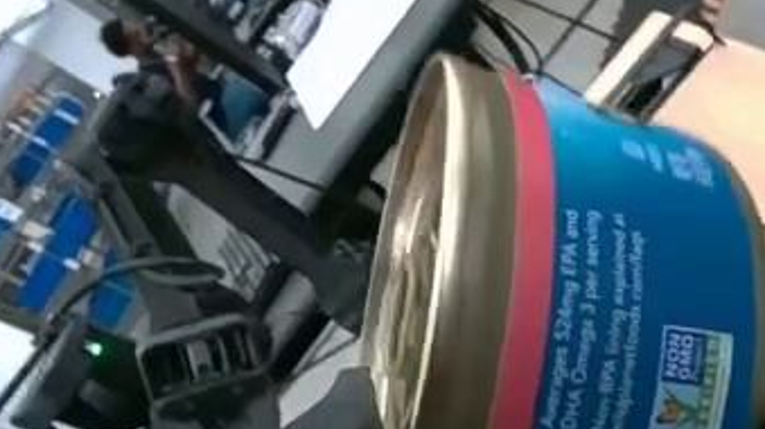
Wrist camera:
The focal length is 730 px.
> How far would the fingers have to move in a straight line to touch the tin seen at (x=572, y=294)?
approx. 2.9 cm
